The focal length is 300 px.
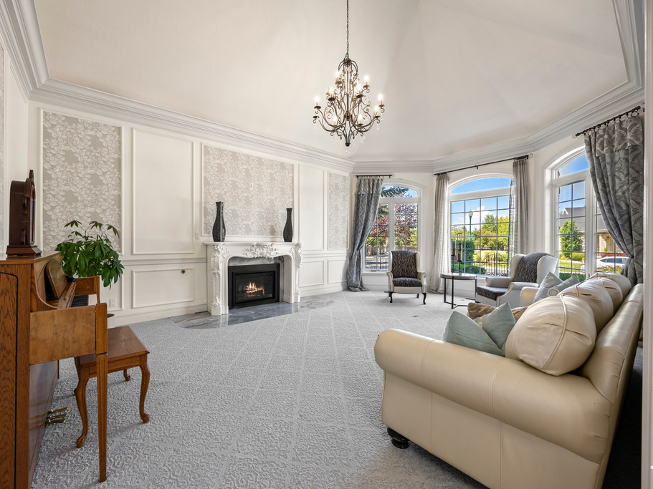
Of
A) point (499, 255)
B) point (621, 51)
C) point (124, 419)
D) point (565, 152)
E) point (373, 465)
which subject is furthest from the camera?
point (499, 255)

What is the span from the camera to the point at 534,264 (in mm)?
4596

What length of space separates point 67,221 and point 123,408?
104 inches

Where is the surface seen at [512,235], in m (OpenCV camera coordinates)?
(3.39, -0.17, 5.64)

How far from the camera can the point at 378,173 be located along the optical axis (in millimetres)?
6898

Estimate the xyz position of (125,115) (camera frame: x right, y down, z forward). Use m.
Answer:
(-2.65, -1.70, 3.88)

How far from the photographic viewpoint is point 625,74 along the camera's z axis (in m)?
3.69

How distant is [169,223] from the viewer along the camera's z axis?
4.24m

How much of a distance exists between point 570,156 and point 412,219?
116 inches

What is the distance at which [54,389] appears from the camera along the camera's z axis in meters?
2.14

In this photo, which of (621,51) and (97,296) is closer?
(97,296)

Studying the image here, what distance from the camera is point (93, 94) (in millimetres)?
3558

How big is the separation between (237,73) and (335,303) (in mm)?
3981

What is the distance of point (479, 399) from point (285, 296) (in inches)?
178

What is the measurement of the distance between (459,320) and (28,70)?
4446 millimetres

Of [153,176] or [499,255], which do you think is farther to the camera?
[499,255]

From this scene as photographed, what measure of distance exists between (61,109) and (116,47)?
0.98 m

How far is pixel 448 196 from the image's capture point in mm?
6586

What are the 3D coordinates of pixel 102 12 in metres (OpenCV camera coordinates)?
(-2.40, -2.48, 3.13)

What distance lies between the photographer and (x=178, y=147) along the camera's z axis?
433 cm

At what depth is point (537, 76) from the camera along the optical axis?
436cm

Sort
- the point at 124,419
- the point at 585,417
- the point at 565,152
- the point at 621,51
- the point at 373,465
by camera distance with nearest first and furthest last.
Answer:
the point at 585,417
the point at 373,465
the point at 124,419
the point at 621,51
the point at 565,152

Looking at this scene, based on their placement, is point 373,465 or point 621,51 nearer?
point 373,465
